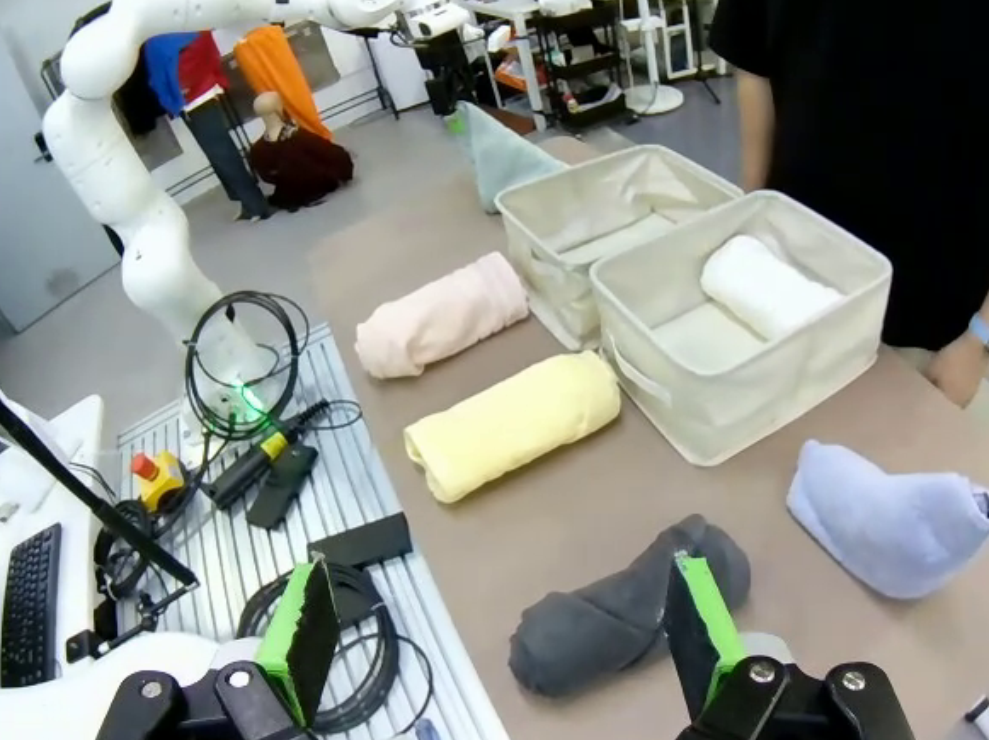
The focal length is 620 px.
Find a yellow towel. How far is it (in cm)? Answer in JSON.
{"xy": [564, 398], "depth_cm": 63.4}
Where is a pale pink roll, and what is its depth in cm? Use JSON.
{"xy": [462, 308], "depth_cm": 77.6}
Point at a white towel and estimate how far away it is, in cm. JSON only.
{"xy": [765, 291], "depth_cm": 67.7}
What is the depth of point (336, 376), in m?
1.07
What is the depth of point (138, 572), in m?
0.82
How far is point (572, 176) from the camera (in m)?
0.85
